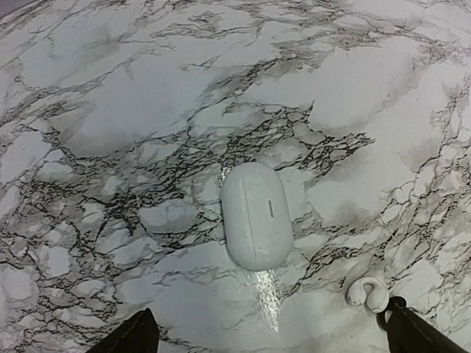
tool tip to the small white earbud seen at <376, 300> = 10.2 cm.
